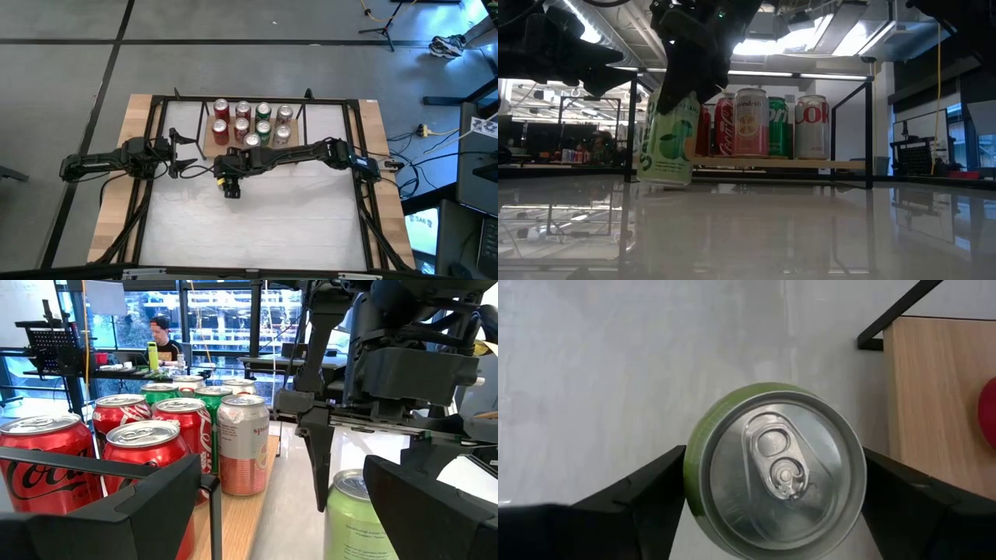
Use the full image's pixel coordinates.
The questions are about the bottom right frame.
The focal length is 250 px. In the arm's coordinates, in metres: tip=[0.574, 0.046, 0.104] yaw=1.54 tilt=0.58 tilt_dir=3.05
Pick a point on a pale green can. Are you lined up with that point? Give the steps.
Pale green can: pixel (774, 470)
Going straight down, the gripper lands at: (771, 464)
Offset right in the image ≈ -0.002 m
Offset up in the image ≈ -0.004 m
Image right, in the arm's axes = (cos(yaw), sin(yaw)) = (cos(1.54), sin(1.54)) = (0.031, 1.000)
Image up, in the arm's axes = (-sin(yaw), cos(yaw)) = (-1.000, 0.031)
Move = offset right × image right + offset up × image up = -0.002 × (0.031, 1.000) + (-0.004) × (-1.000, 0.031) = (0.004, -0.002) m
Goal = tip + move = (0.574, 0.046) + (0.004, -0.002) = (0.578, 0.044) m
Distance to move = √(0.004² + (-0.002)²) = 0.004 m
Lined up (within 0.02 m)? 0.004 < 0.02, so yes
